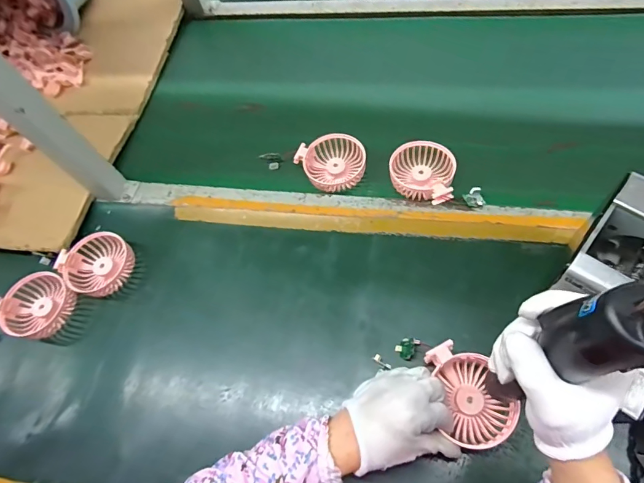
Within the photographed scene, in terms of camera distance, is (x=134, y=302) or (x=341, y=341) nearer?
(x=341, y=341)

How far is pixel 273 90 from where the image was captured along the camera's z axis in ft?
2.46

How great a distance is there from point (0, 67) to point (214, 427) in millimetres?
460

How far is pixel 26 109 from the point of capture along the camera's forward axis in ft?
1.68

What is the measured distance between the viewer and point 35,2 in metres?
0.81

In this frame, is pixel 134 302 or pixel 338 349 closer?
pixel 338 349

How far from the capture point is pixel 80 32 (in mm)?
853

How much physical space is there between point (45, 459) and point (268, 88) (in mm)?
638

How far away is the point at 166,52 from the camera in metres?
0.81

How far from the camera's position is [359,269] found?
0.53 meters

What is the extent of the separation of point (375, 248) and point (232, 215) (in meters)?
0.21

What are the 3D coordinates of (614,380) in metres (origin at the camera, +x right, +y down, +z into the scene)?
(0.180, 0.086, 0.226)

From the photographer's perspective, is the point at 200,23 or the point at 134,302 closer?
the point at 134,302

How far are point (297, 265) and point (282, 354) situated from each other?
12.3 cm

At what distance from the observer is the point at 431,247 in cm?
50.8

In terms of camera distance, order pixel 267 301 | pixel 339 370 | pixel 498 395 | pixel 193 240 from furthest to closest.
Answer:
pixel 193 240 → pixel 267 301 → pixel 339 370 → pixel 498 395

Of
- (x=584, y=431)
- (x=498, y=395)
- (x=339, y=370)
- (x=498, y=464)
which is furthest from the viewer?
(x=339, y=370)

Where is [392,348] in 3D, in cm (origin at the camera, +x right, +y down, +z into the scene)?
(8.6, 12.9, 46.2)

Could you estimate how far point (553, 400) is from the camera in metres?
0.23

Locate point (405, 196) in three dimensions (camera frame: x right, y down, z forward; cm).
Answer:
(11.8, -6.2, 55.7)

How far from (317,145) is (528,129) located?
0.39 meters

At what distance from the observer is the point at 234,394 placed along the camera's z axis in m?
0.48

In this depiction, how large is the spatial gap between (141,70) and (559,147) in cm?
76.2
